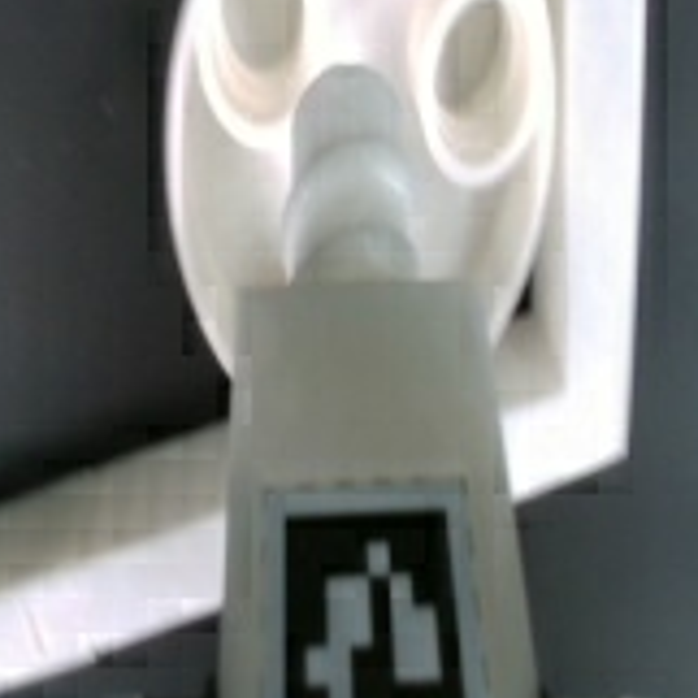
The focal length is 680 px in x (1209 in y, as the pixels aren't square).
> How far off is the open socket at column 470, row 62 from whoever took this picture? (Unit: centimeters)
19.7 centimeters
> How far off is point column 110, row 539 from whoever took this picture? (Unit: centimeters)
21.1 centimeters
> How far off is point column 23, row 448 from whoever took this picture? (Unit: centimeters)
22.5 centimeters
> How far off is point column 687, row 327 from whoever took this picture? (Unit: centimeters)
24.1 centimeters
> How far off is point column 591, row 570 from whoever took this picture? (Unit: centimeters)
26.8 centimeters
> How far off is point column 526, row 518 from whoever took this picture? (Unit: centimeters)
25.7 centimeters
